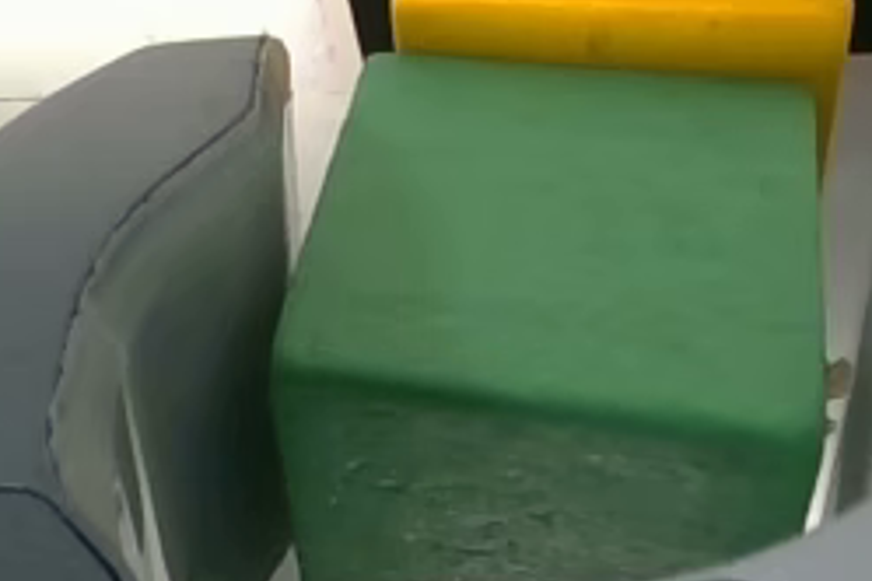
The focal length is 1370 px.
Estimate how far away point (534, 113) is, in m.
0.12
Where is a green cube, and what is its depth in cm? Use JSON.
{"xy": [551, 323], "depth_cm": 10.4}
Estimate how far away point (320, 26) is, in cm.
23.1
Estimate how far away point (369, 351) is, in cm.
10.5
